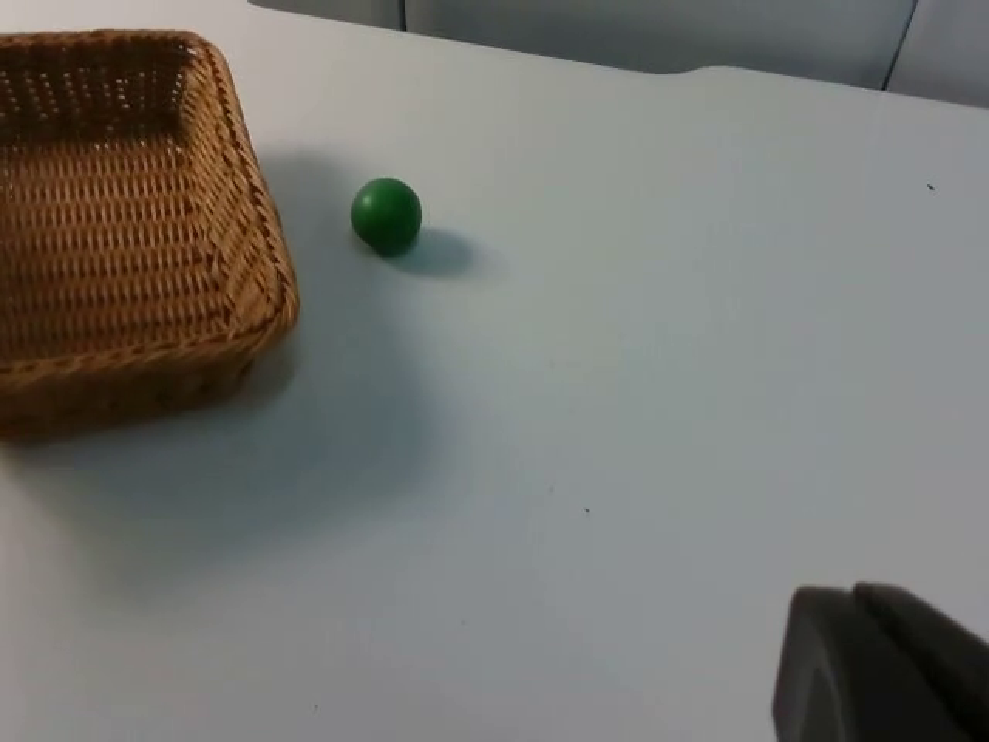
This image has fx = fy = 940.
> Does a 1.1 inches opening suffice to grasp the ball at (x=384, y=214) across its width? Reply YES or NO.
NO
> Quick check: how far is the ball at (x=384, y=214) from the basket at (x=125, y=232)?
That's roughly 6.3 inches.
